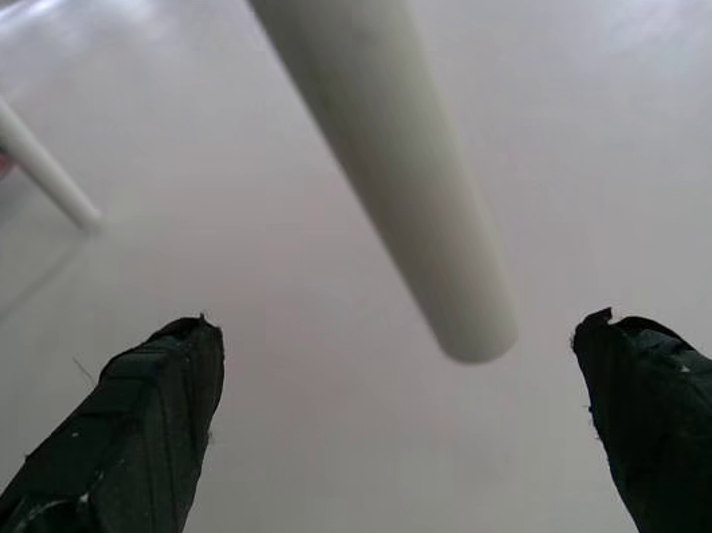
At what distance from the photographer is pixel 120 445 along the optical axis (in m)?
0.065

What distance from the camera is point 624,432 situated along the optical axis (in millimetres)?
86

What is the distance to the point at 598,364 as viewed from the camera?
0.305 ft

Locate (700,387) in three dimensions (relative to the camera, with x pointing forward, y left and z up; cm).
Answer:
(7.2, -4.6, -1.6)

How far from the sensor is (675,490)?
0.073m

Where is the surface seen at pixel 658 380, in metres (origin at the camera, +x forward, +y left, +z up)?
(0.077, -0.043, -0.016)

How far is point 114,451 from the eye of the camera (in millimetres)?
64

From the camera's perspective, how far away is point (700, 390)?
2.82 inches

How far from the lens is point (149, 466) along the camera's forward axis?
0.232ft

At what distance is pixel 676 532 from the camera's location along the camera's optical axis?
0.242 feet

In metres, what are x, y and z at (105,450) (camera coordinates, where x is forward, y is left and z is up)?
(0.063, 0.029, -0.022)

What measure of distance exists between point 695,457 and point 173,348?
75mm

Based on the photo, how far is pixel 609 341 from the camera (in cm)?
8.9
